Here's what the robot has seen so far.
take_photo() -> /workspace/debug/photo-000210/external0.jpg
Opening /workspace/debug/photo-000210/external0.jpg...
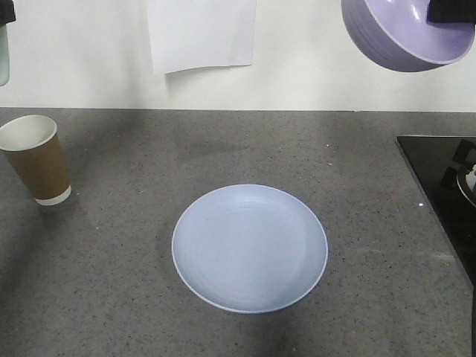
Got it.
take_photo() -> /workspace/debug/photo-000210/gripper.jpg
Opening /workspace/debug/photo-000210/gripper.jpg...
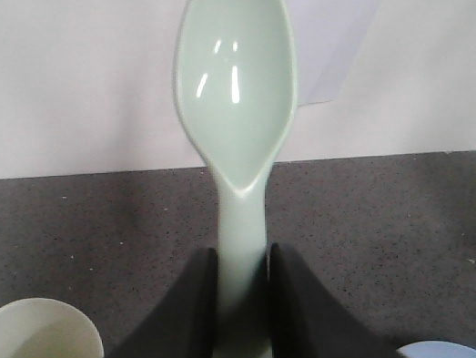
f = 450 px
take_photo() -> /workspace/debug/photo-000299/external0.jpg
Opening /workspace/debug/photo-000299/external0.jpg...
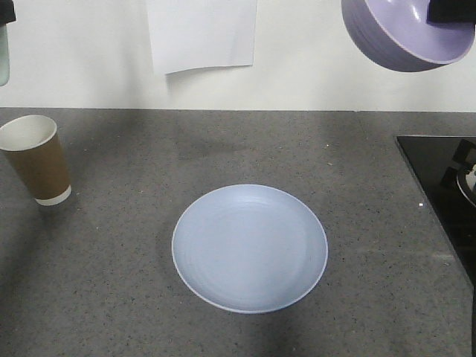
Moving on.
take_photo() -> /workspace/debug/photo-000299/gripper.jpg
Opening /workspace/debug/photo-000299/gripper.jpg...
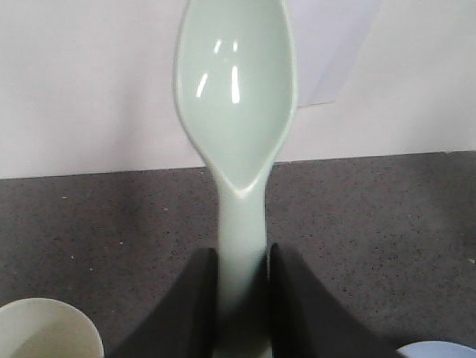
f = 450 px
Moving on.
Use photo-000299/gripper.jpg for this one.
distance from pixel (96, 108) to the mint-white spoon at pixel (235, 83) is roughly 404 mm
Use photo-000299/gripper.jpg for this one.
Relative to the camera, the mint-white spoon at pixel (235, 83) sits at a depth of 127 mm.
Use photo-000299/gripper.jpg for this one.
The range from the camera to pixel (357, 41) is 507 mm.
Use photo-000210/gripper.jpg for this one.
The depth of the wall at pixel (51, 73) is 452 mm.
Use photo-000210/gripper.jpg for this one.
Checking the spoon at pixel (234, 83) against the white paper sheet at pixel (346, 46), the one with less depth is the spoon.
